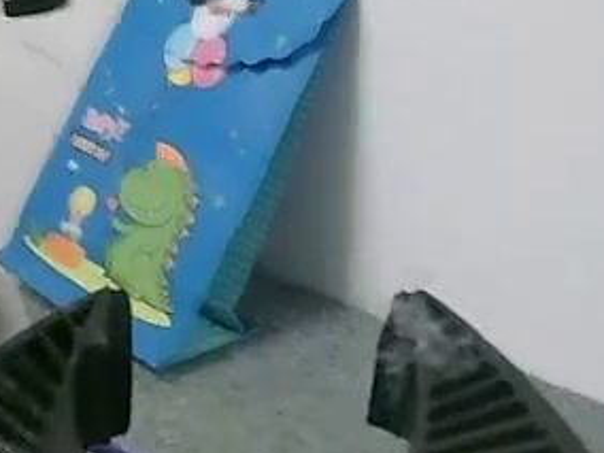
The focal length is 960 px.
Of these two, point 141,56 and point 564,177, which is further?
point 141,56

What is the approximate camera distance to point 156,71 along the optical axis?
641mm

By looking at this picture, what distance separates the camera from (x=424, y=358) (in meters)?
0.112

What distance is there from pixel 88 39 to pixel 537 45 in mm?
392

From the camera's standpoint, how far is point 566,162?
0.529 m

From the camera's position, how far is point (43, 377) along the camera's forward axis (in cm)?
10.6

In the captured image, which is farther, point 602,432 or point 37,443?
point 602,432

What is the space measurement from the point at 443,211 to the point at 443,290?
0.051m

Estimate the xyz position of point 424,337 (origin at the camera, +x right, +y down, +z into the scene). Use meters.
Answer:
(0.014, 0.013, 0.115)

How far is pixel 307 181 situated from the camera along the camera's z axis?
65.5cm

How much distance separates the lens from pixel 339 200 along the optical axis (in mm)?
641

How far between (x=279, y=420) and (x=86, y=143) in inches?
9.61

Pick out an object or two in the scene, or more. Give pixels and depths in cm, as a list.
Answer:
- bag (158, 177): 61.4 cm

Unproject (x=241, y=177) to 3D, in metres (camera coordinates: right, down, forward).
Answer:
(-0.037, -0.030, 0.581)

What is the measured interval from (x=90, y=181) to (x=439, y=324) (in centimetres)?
55.3

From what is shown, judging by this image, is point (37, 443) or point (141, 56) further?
point (141, 56)

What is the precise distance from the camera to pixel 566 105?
0.519 m

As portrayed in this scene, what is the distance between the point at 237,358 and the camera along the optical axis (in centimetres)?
59.4
